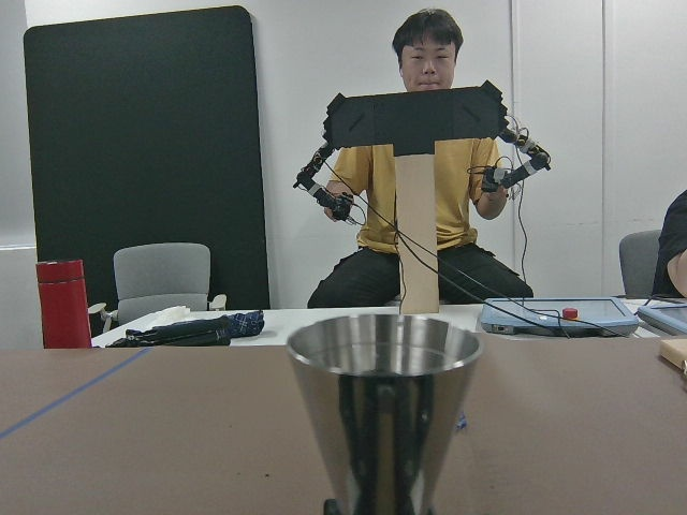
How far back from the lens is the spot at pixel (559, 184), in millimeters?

approx. 2434 millimeters

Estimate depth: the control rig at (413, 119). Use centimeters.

approx. 120.2 centimeters

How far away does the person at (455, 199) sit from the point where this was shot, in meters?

approx. 1.620 meters

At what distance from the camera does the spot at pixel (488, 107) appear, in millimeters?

approx. 1179 millimeters

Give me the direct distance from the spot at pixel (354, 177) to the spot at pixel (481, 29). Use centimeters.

approx. 128.1 centimeters

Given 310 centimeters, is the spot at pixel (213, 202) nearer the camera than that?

yes

